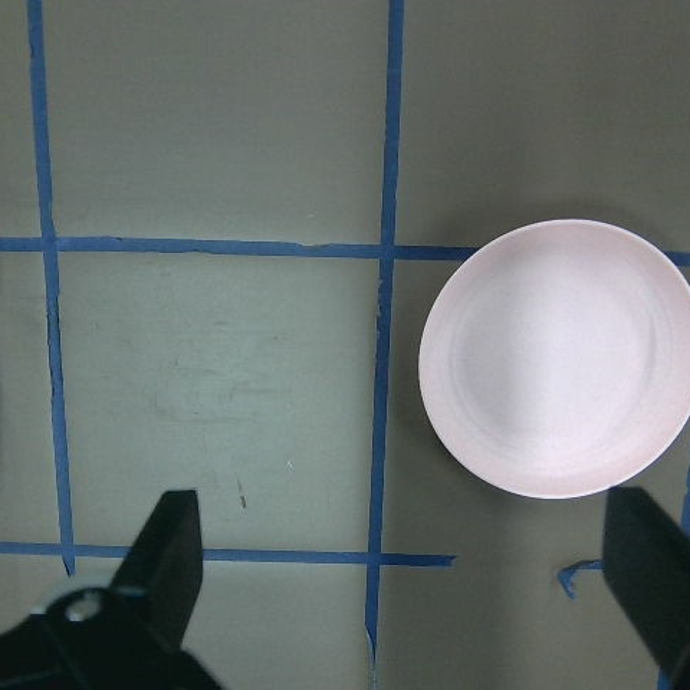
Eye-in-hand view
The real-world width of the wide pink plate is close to 19.7 cm.
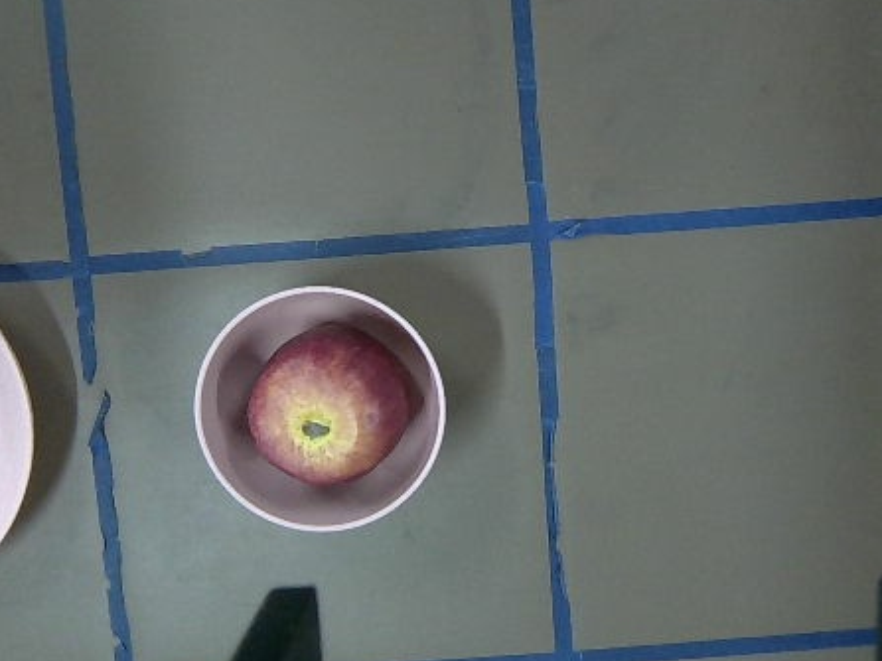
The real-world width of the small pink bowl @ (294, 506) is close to 12.3 cm.
